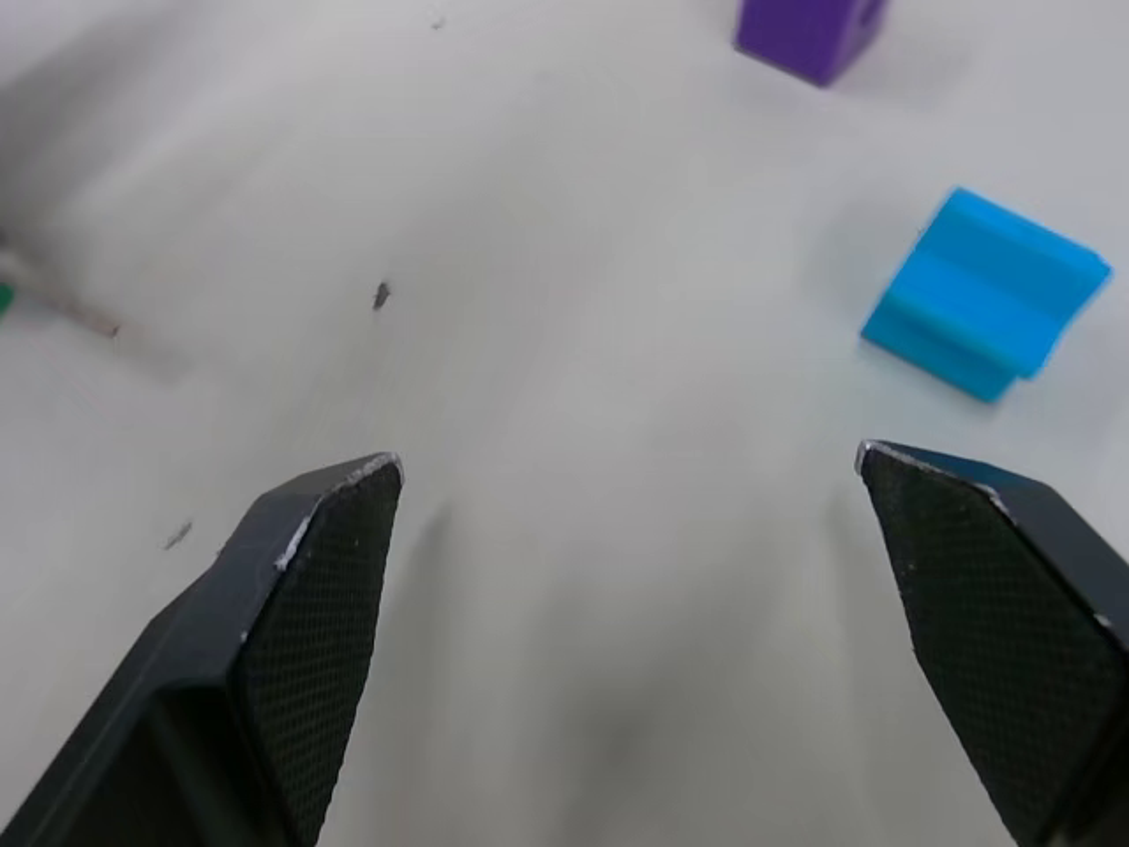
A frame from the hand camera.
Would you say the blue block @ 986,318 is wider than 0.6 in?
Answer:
Yes.
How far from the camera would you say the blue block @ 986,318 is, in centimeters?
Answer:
~12.4 cm.
